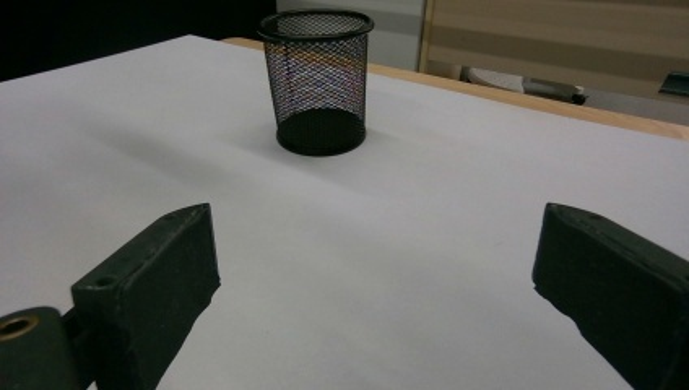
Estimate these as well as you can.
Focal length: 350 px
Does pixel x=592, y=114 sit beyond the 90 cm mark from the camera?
nope
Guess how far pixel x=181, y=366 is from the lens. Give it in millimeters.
Somewhere near 159 mm.
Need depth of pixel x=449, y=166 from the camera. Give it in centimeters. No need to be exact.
It's 29 cm away.
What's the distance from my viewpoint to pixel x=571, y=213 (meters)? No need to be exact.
I'd estimate 0.08 m.
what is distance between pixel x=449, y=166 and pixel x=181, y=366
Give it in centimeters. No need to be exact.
Close to 23 cm.
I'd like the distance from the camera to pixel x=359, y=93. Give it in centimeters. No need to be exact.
Roughly 29 cm.
